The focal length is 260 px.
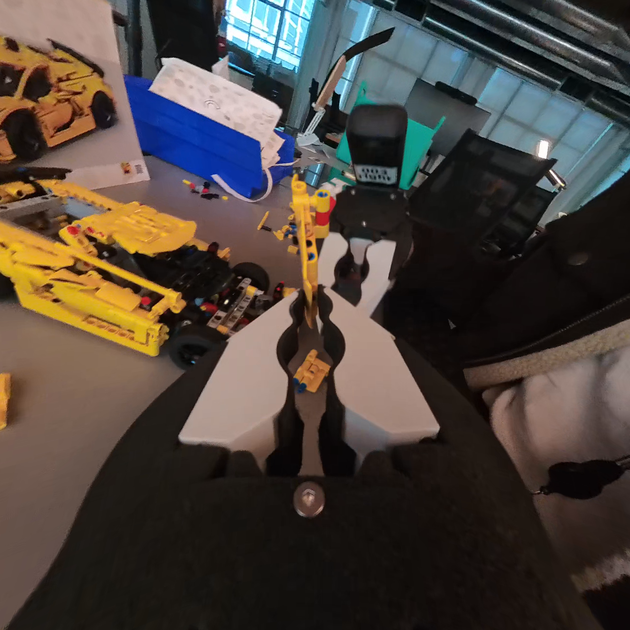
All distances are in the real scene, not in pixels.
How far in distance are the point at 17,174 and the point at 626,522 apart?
0.536 metres

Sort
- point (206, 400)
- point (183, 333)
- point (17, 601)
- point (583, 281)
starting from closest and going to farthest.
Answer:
point (206, 400) < point (17, 601) < point (183, 333) < point (583, 281)

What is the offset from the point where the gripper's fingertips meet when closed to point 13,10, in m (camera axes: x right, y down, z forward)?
(-0.276, -0.265, 0.090)

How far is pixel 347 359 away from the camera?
0.088 meters

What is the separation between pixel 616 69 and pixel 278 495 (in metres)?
6.619

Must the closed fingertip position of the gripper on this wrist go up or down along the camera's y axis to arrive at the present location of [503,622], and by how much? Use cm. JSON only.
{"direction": "down", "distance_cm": 5.8}

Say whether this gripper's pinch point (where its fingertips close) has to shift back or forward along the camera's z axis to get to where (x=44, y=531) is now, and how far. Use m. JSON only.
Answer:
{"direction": "back", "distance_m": 0.030}

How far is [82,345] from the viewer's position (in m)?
0.193

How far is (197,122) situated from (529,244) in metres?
0.556

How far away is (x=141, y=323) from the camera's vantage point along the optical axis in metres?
0.182

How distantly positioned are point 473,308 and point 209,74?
0.679 metres

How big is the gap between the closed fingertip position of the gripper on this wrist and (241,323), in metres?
0.112

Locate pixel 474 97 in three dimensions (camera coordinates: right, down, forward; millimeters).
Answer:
(2889, -3936, 4793)

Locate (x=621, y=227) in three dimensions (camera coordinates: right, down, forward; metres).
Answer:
(0.290, -0.083, 0.250)

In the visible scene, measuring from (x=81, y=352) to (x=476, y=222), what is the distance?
1.298m

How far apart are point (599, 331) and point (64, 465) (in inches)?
16.62

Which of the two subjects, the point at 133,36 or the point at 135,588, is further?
the point at 133,36

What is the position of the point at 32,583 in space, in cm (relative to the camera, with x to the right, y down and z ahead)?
(-11.9, 11.3, 11.2)

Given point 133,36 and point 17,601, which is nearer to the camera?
point 17,601

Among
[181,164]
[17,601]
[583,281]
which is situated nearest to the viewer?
[17,601]

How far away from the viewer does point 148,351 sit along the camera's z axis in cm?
19.8

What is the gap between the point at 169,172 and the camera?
0.476 metres

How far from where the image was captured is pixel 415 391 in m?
0.076

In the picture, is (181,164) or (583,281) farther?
(181,164)

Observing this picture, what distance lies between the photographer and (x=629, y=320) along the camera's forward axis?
0.760ft

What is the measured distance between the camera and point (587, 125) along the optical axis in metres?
4.909

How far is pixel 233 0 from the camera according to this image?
15.140ft
